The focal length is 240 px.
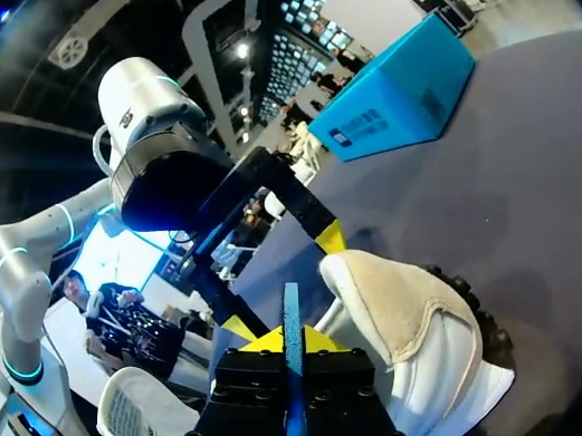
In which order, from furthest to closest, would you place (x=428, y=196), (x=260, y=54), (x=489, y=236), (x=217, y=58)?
1. (x=260, y=54)
2. (x=217, y=58)
3. (x=428, y=196)
4. (x=489, y=236)

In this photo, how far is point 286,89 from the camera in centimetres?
672.4

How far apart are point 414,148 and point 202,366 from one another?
60.91 inches

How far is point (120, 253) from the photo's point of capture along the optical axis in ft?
4.874

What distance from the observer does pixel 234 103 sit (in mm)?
6708

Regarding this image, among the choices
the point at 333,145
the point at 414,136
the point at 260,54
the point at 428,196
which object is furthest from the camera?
the point at 260,54

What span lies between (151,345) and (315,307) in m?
1.326

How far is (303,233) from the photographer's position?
1.783 feet

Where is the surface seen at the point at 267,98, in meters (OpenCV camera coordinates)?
(-0.766, -3.890, 6.910)

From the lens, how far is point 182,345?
1.184 m

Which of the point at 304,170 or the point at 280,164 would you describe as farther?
the point at 304,170

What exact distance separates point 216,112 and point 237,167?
292.96 inches

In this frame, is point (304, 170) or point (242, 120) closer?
point (304, 170)

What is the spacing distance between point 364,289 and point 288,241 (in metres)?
0.527

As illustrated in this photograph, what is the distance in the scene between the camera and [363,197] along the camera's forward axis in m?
0.392

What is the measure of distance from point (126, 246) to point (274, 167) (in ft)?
6.170

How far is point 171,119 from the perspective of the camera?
179 mm

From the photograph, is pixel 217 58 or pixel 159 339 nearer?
pixel 159 339

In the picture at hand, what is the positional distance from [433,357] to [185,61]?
21.964ft

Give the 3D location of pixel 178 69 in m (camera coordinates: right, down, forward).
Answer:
(-2.861, -3.870, 4.630)

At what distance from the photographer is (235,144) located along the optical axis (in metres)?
6.956

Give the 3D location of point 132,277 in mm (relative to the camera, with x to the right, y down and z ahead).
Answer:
(-1259, 433, 1508)

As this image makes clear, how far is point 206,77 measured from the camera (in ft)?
18.276
